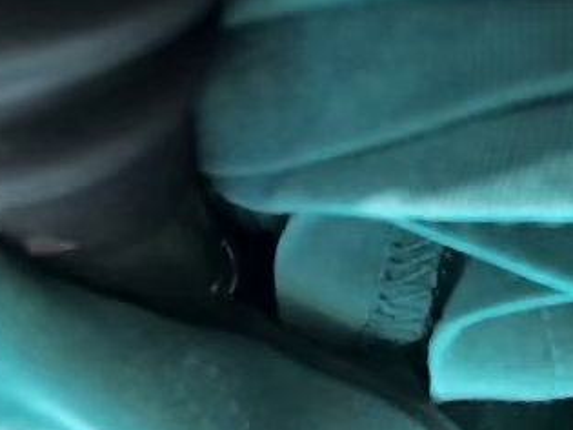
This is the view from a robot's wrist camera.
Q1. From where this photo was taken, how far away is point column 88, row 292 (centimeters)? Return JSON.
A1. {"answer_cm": 6.8}

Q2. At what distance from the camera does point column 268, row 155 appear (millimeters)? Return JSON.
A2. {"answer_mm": 61}

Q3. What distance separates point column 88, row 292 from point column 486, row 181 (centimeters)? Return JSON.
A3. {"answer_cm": 4.8}

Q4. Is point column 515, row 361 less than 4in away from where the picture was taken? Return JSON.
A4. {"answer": true}

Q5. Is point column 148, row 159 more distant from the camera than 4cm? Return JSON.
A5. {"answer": true}

